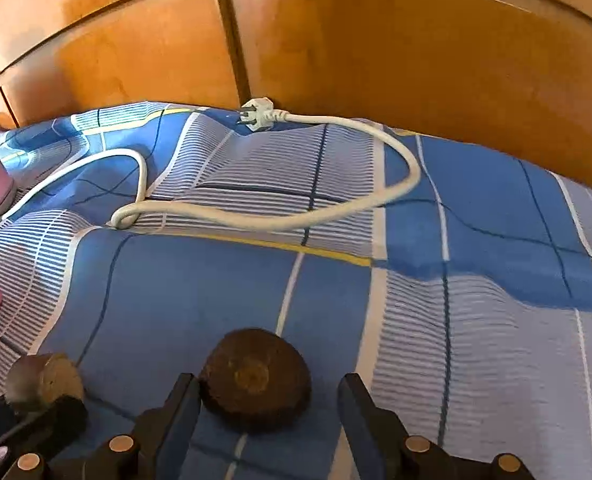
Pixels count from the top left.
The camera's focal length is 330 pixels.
distance from the blue plaid sheet at (462, 251) to the round dark fruit at (257, 379): 12.1 centimeters
the round dark fruit at (257, 379) camera depth: 10.5 centimeters
depth reading for the blue plaid sheet at (462, 251): 15.7 centimeters
camera range to the blue bedsheet at (489, 262): 15.6 centimeters
z offset point (195, 50) from point (499, 169): 4.6 centimeters
